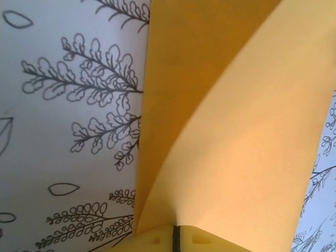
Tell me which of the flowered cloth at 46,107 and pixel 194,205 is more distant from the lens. Pixel 194,205.
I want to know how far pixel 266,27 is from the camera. 9 cm.
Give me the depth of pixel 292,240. 15 cm.
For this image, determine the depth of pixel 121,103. 7 cm.
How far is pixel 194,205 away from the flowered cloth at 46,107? 6 cm.
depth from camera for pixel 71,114 6 cm.
